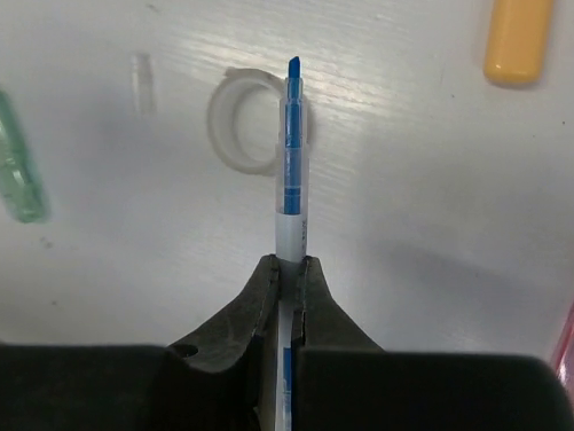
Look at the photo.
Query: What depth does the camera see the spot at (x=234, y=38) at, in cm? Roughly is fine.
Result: 24 centimeters
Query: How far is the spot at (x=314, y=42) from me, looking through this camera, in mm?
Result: 225 millimeters
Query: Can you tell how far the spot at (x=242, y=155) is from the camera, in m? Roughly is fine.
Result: 0.25 meters
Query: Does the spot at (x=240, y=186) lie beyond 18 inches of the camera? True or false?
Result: False
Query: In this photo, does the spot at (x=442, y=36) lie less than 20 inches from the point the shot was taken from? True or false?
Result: True
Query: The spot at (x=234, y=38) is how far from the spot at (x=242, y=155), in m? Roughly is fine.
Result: 0.06 meters
